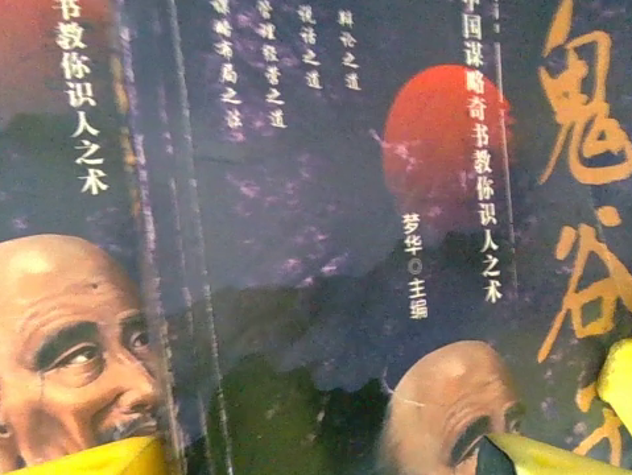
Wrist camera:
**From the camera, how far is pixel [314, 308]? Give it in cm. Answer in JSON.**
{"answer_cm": 10}

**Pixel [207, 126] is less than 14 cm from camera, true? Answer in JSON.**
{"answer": true}

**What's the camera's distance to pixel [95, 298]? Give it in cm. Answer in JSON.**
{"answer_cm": 10}

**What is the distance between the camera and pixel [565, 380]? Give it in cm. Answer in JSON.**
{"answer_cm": 13}

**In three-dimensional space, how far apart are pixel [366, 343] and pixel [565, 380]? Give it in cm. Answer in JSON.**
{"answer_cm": 6}

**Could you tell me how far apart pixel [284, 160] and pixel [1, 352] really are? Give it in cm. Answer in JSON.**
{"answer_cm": 7}

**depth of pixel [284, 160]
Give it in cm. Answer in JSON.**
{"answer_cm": 10}

